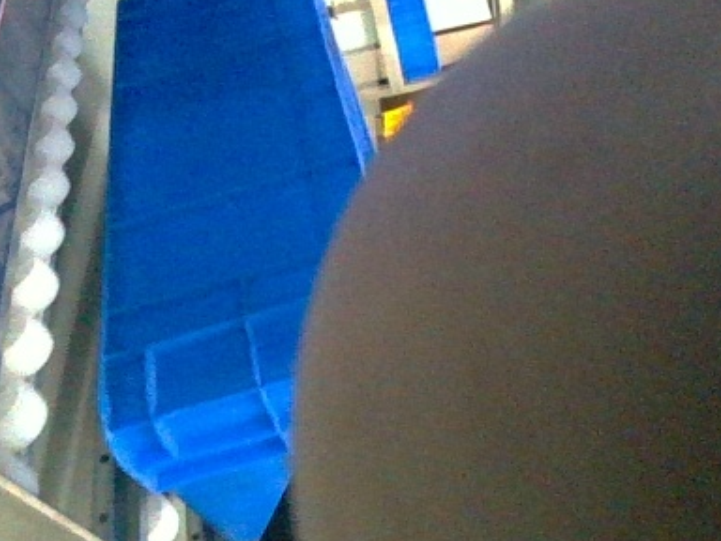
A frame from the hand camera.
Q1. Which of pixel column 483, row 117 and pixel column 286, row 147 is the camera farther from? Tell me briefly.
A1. That would be pixel column 286, row 147.

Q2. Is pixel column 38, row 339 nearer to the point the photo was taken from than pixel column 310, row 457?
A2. nope

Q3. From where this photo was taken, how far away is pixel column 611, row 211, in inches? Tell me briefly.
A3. Roughly 2.2 inches.

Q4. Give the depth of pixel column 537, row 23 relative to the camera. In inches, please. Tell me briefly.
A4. Its depth is about 2.6 inches.

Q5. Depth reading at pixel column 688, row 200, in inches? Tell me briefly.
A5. The depth is 2.1 inches.

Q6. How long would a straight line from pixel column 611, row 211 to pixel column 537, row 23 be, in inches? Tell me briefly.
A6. The distance is about 0.8 inches.

